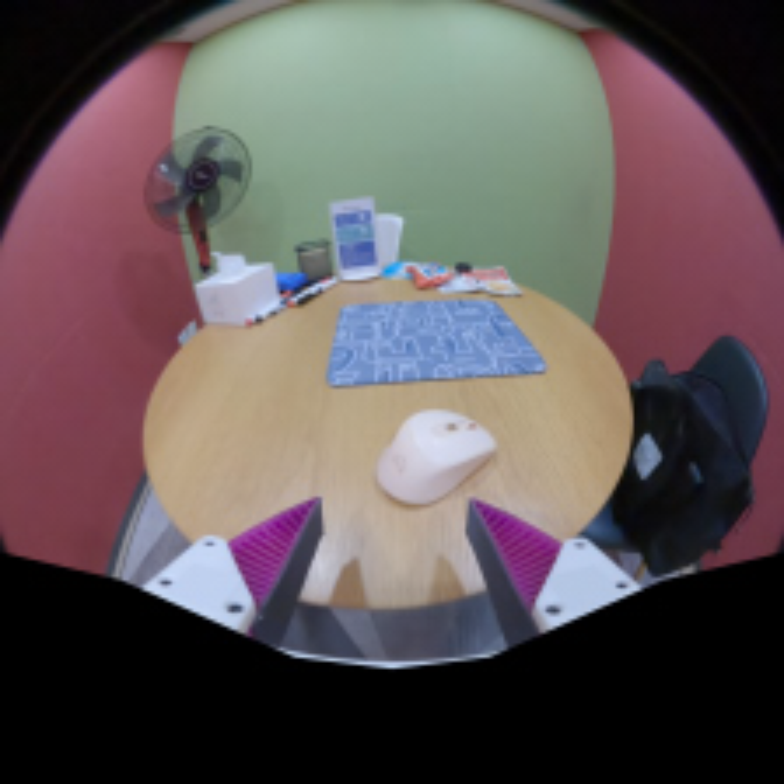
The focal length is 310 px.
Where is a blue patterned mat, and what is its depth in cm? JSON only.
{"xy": [439, 341], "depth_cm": 45.0}
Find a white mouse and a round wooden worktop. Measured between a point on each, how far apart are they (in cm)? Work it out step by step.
White mouse: pixel (439, 456), depth ≈ 23.7 cm
Round wooden worktop: pixel (246, 421), depth ≈ 33.3 cm
Offset in the image plane ≈ 21.0 cm
Depth offset = 33.3 − 23.7 = 9.6 cm
Straight-line distance = √(offset in the image plane² + depth offset²) = √(21.0² + 9.6²) = 23.1 cm
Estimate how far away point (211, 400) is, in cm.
36.6
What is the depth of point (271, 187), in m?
1.140
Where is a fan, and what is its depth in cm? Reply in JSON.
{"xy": [204, 176], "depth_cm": 69.9}
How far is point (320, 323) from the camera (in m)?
0.524
